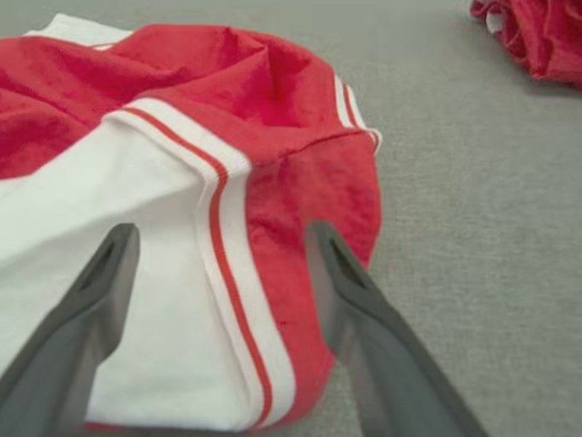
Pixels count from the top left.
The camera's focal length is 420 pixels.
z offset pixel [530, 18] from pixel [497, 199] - 6.8 centimetres
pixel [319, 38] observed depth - 31.7 centimetres
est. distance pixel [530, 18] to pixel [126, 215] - 28.2 centimetres
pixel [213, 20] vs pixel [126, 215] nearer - Pixel [126, 215]
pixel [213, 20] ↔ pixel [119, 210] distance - 27.1 centimetres
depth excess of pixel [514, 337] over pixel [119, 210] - 5.5 centimetres
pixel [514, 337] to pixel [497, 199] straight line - 6.8 centimetres
